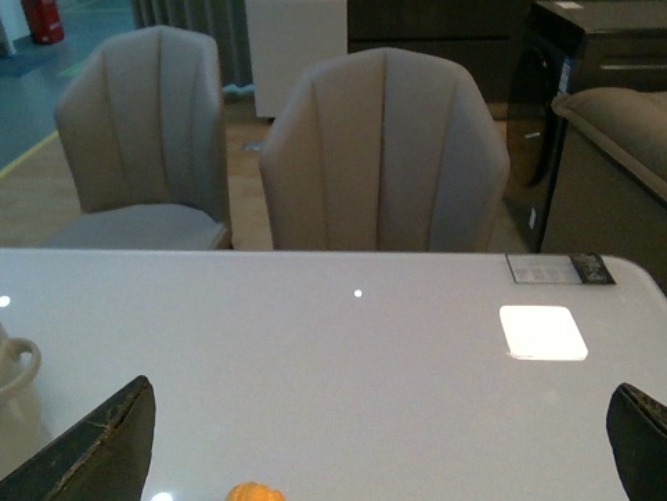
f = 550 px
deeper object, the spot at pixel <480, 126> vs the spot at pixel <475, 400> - the spot at pixel <480, 126>
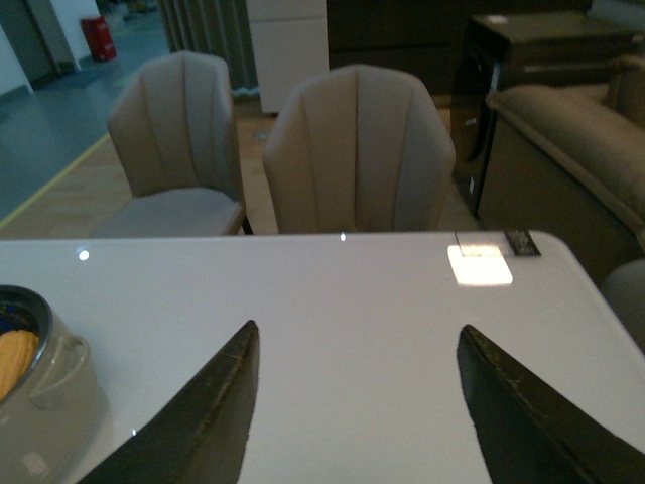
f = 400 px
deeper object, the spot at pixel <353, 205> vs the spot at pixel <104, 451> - the spot at pixel <353, 205>
